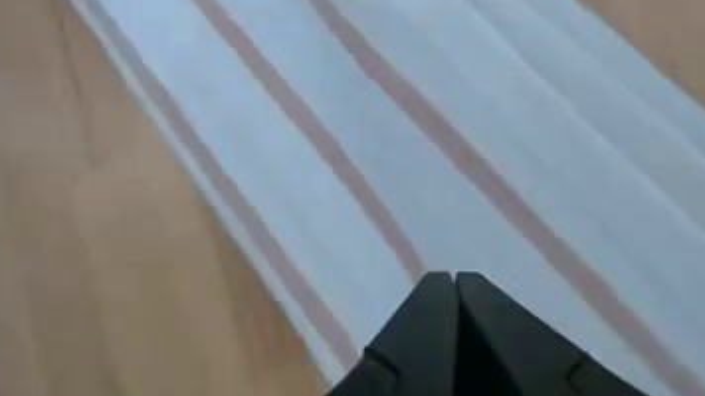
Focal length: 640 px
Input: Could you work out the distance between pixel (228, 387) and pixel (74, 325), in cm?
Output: 8.7 cm
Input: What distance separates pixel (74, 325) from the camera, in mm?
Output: 273 mm
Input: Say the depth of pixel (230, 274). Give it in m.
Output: 0.225 m
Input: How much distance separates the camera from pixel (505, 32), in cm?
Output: 17.0 cm
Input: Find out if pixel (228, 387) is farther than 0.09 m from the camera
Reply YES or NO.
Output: YES
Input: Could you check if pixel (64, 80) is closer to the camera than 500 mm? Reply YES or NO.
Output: YES
